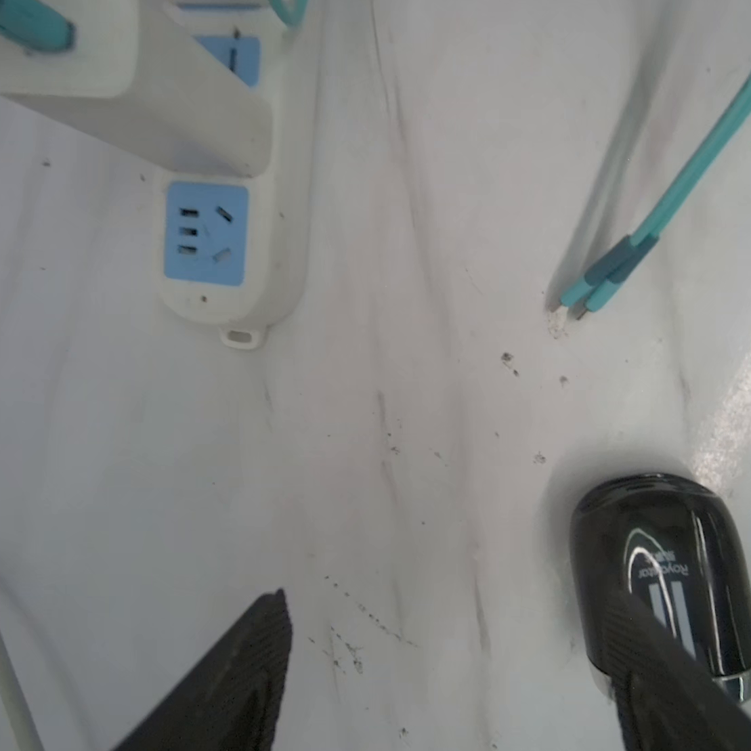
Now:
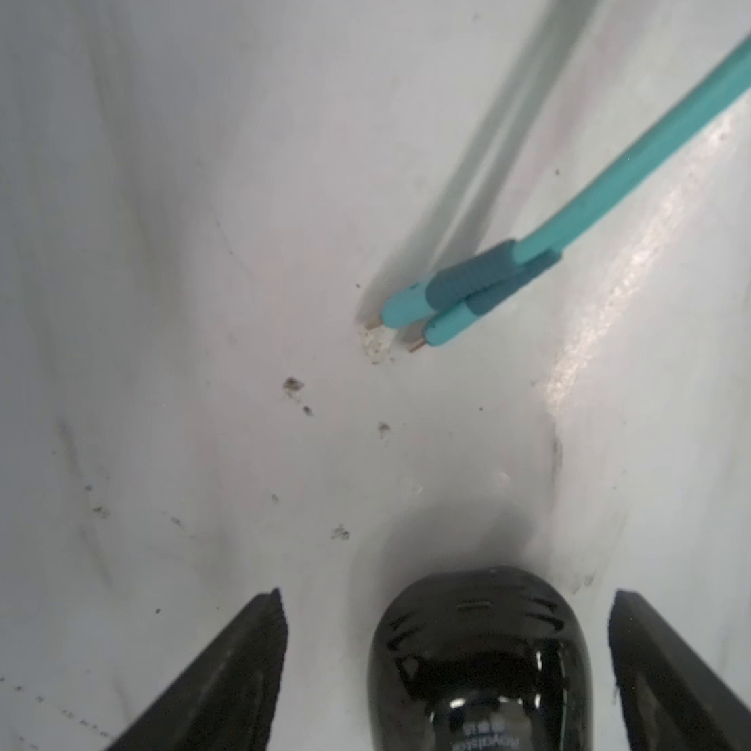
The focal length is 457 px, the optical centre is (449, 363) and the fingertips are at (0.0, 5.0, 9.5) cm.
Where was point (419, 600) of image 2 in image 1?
[598, 490]
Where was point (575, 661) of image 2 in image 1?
[722, 520]
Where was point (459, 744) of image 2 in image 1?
[644, 570]
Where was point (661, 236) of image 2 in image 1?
[730, 234]
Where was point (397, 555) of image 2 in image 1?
[578, 473]
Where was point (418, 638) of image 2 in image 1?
[603, 503]
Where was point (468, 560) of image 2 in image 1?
[630, 471]
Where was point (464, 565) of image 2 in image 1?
[627, 474]
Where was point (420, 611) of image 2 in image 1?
[600, 492]
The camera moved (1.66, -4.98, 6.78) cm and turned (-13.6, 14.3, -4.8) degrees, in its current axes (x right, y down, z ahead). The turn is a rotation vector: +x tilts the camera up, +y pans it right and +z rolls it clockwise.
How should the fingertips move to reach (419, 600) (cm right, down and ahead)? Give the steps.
Same point in image 1: (598, 490)
Lens distortion: small
Corrected for the turn = (598, 490) rotated by (13.6, -14.3, 4.8) degrees = (470, 381)
Disparity in y = 381 − 600 = -219 px
Pixels from centre = 381 − 363 = 18 px
Depth = (focal length × move down − pixels from centre × move ahead) ÷ disparity = (457 × (-4.98) − 18 × 6.78) ÷ (-219) = (-2275.86 − 122.04) ÷ (-219) = -2397.9 ÷ (-219) = 10.9 cm
Right of the camera ≈ -0.7 cm
Down from the camera ≈ 5.4 cm
From the fingertips = (right, down, depth) − fingertips = (-0.7, 5.4, 10.9) − (0.0, 5.0, 9.5) = (-0.7, 0.4, 1.4) cm
If I closed now, would that point be between the fingertips? maybe
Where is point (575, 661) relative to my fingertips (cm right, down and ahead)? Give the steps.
Same point in image 1: (722, 520)
Lens distortion: small
Corrected for the turn = (722, 520) rotated by (13.6, -14.3, 4.8) degrees = (568, 410)
Disparity in y = 410 − 661 = -251 px
Pixels from centre = 410 − 363 = 47 px
Depth = (focal length × move down − pixels from centre × move ahead) ÷ disparity = (457 × (-4.98) − 47 × 6.78) ÷ (-251) = (-2275.86 − 318.66) ÷ (-251) = -2594.52 ÷ (-251) = 10.3 cm
Right of the camera ≈ 2.9 cm
Down from the camera ≈ 6.3 cm
From the fingertips = (right, down, depth) − fingertips = (2.9, 6.3, 10.3) − (0.0, 5.0, 9.5) = (2.9, 1.3, 0.8) cm
If I closed now, would that point be between the fingertips? maybe
